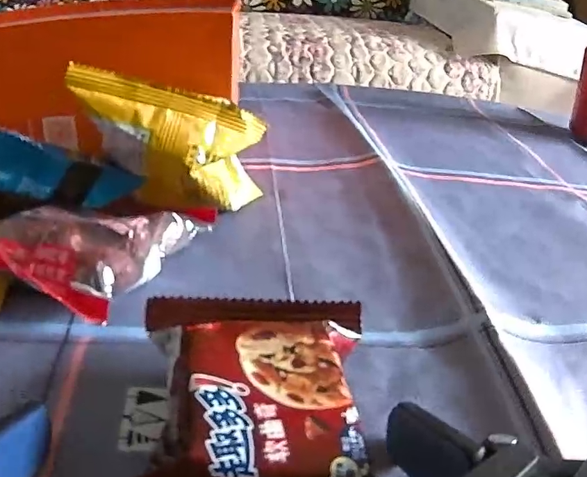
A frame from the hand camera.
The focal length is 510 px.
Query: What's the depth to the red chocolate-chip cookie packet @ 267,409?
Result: About 11.3 centimeters from the camera.
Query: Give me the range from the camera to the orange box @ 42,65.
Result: Roughly 25.1 centimeters.
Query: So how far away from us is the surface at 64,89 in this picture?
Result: 25.9 centimeters, roughly.
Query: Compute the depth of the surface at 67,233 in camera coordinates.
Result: 17.9 centimeters from the camera.
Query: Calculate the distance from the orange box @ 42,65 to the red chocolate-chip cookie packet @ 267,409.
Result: I get 23.4 centimeters.
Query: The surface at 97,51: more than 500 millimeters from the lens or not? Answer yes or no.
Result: no
